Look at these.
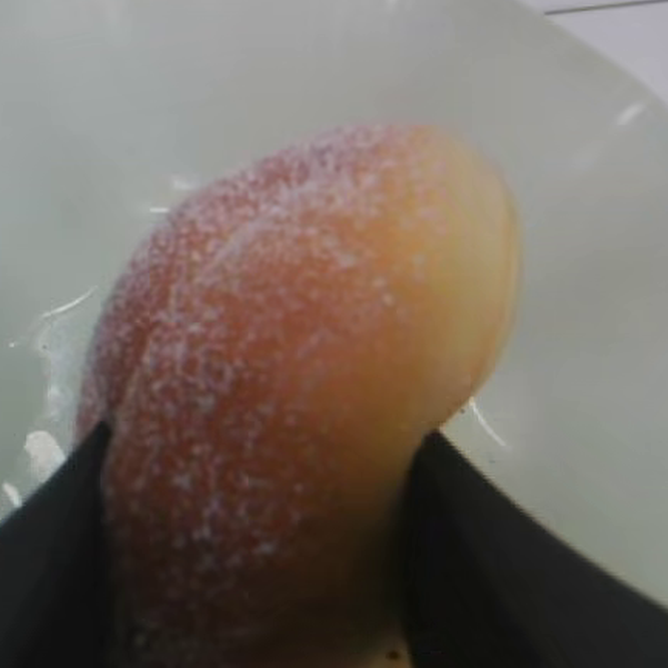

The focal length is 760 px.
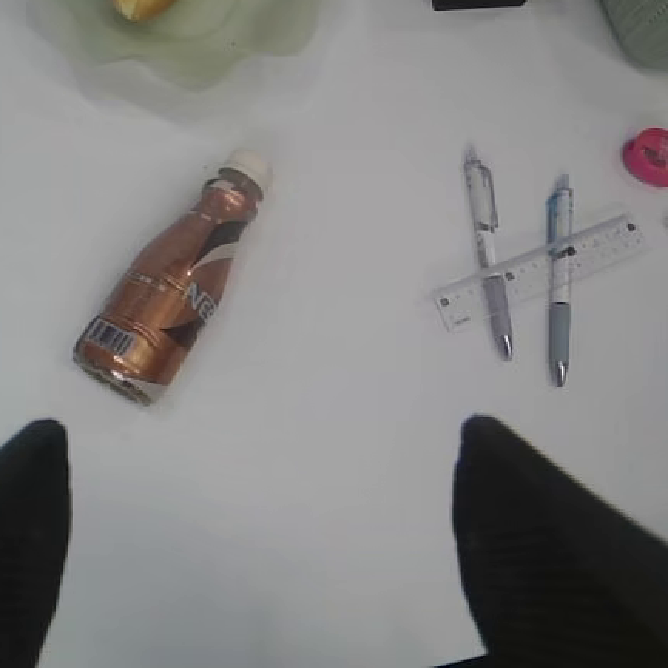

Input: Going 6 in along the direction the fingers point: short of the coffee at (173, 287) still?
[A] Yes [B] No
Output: A
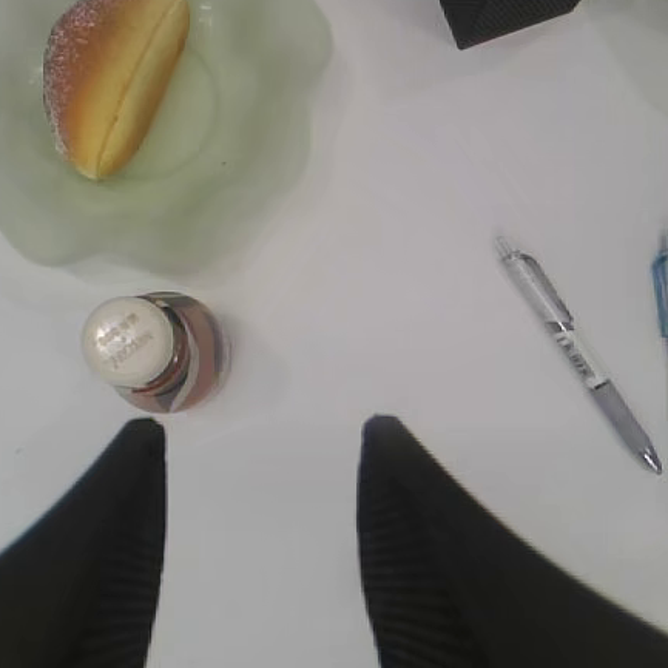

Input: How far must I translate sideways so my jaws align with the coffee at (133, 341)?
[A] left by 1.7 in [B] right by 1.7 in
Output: A
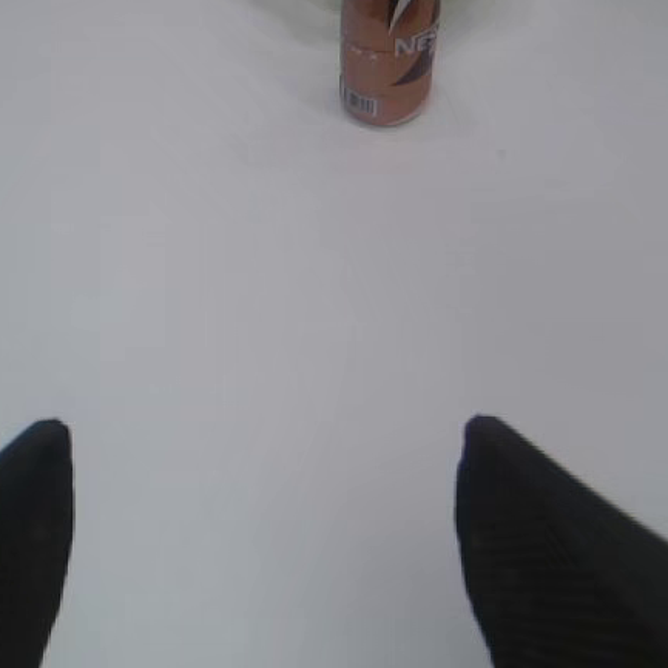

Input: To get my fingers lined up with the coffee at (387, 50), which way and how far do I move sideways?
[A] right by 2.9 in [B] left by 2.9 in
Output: A
